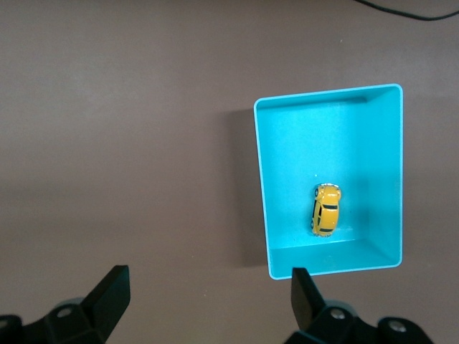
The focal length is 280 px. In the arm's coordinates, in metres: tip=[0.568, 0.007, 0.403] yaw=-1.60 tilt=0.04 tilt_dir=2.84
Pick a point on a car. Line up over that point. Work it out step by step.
Car: at (326, 208)
Where the gripper would land: (226, 172)
Offset right in the image ~ 0.199 m
Offset up in the image ~ -0.071 m
Image right, in the arm's axes = (cos(yaw), sin(yaw)) = (cos(-1.60), sin(-1.60)) = (-0.029, -1.000)
Image up, in the arm's axes = (-sin(yaw), cos(yaw)) = (1.000, -0.029)
Move = offset right * image right + offset up * image up = 0.199 * (-0.029, -1.000) + (-0.071) * (1.000, -0.029) = (-0.077, -0.197) m
Target = tip + move = (0.568, 0.007) + (-0.077, -0.197) = (0.491, -0.190) m
Distance to move = sqrt((-0.077)**2 + (-0.197)**2) = 0.212 m
Lined up before the move (within 0.02 m)? 0.212 >= 0.02, so no
